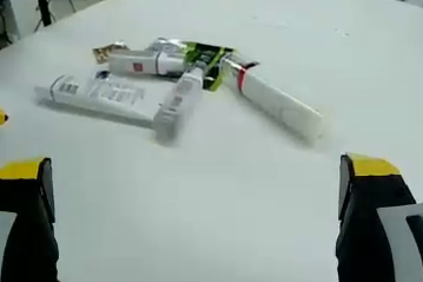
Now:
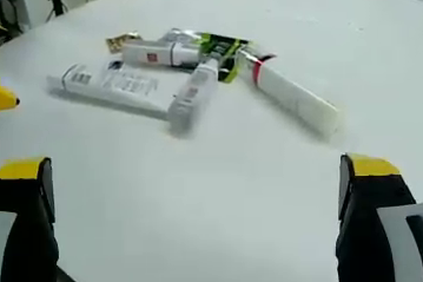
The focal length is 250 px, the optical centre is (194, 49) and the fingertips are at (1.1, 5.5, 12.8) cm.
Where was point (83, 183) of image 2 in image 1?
[73, 191]
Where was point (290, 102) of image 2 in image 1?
[274, 109]
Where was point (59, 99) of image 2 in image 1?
[47, 109]
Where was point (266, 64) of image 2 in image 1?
[250, 71]
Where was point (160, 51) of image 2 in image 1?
[146, 60]
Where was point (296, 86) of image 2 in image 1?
[280, 93]
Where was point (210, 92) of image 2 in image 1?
[194, 101]
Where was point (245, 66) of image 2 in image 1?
[230, 74]
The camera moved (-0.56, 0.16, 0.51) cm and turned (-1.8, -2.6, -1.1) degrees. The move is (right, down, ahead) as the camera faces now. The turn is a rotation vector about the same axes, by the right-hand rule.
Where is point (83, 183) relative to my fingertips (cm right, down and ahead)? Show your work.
Same point in image 1: (73, 191)
Lens distortion: too large to triangulate
Depth ≈ 19.6 cm
Right of the camera ≈ -10.6 cm
Down from the camera ≈ 12.8 cm
From the fingertips = (right, down, depth) - fingertips = (-10.6, 12.8, 19.6) - (1.1, 5.5, 12.8) = (-11.7, 7.3, 6.8) cm
Is that point where the fingertips would close? no
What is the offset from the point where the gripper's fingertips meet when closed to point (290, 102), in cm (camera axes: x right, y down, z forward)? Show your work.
Same point in image 1: (274, 109)
Lens distortion: small
Without the rotation = (274, 109) rotated by (1.8, 2.6, 1.1) degrees = (285, 103)
Parallax in x = 285 - 290 = -5 px, too small to triangulate
Depth ≈ 27.1 cm
Right of the camera ≈ 11.1 cm
Down from the camera ≈ 6.2 cm
From the fingertips = (right, down, depth) - fingertips = (11.1, 6.2, 27.1) - (1.1, 5.5, 12.8) = (10.0, 0.7, 14.3) cm
Is that point where the fingertips would close? no
